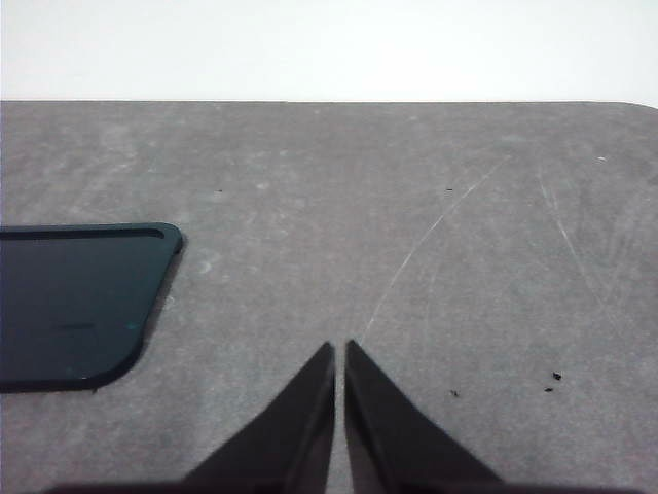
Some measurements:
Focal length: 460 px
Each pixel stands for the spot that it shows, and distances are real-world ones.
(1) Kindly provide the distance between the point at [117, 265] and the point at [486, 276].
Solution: 27.2 cm.
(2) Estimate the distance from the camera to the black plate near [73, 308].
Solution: 30.2 cm.
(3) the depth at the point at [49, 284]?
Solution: 32.1 cm.
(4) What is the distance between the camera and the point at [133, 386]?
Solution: 25.6 cm.
